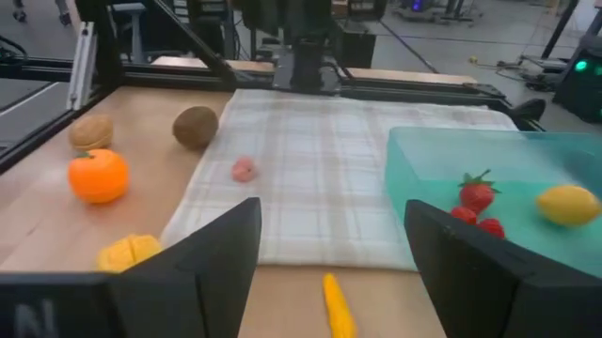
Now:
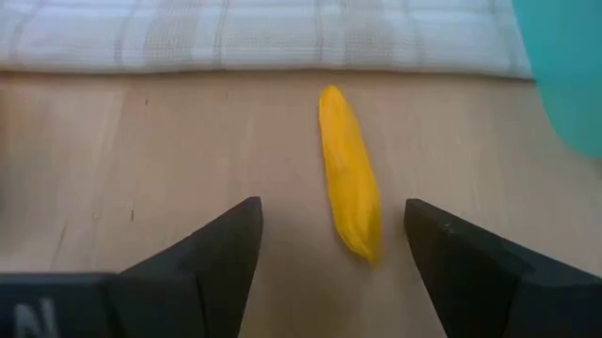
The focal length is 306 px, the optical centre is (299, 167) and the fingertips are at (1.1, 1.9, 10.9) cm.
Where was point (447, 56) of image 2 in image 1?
[379, 261]
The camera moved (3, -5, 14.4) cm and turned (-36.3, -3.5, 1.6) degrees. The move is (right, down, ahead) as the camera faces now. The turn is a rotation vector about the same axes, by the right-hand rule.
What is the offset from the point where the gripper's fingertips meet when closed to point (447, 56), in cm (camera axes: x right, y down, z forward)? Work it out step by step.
Match in image 1: (379, 261)
Lens distortion: small
With the camera's turn undone = (379, 261) rotated by (36.3, 3.5, -1.6) degrees = (401, 57)
Parallax in x = 401 - 447 = -46 px
Pixels from centre = 401 - 299 = 102 px
Depth = (focal length · move right - pixels from centre · move ahead) / parallax = (306 · 3 - 102 · 14.4) / (-46) = (918 - 1468.8) / (-46) = -550.8 / (-46) = 12.0 cm
Right of the camera = (x - centre x) · depth / focal length = (447 - 299) · 12.0 / 306 = 5.8 cm
Down from the camera = (y - centre y) · depth / focal length = (56 - 167) · 12.0 / 306 = -4.4 cm
From the fingertips = (right, down, depth) - fingertips = (5.8, -4.4, 12.0) - (1.1, 1.9, 10.9) = (4.7, -6.3, 1.1) cm
Would closing now pinch that exact spot? no
